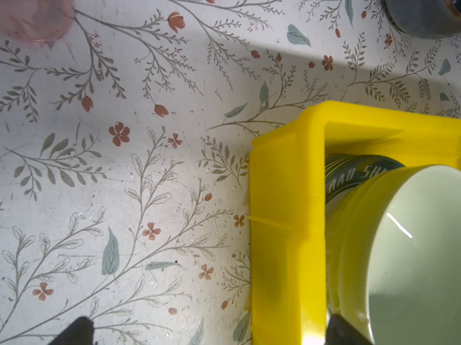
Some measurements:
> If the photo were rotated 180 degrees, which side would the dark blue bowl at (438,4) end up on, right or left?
Left.
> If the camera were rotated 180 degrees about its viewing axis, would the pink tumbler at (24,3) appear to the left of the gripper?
No.
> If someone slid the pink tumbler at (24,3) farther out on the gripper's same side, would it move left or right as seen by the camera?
Left.
